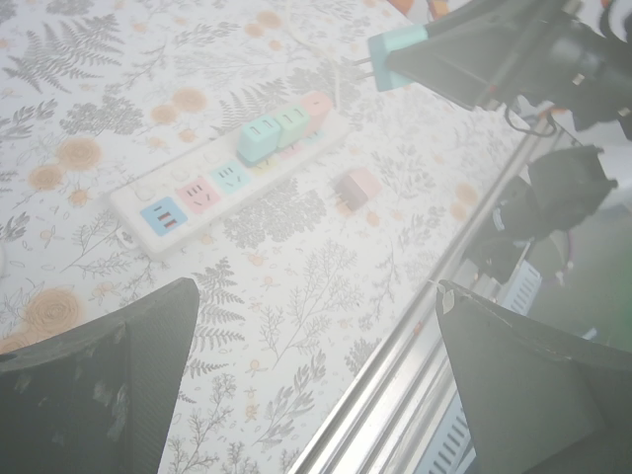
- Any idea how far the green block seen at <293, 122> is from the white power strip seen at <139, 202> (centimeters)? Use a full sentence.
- A straight line from the green block seen at <293, 122> to the white power strip seen at <139, 202> would be 18 cm long.
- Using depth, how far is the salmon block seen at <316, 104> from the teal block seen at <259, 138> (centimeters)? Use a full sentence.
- The teal block seen at <259, 138> lies at a distance from the salmon block seen at <316, 104> of about 10 cm.
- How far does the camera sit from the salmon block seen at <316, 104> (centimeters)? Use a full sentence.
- The salmon block seen at <316, 104> is at a depth of 45 cm.
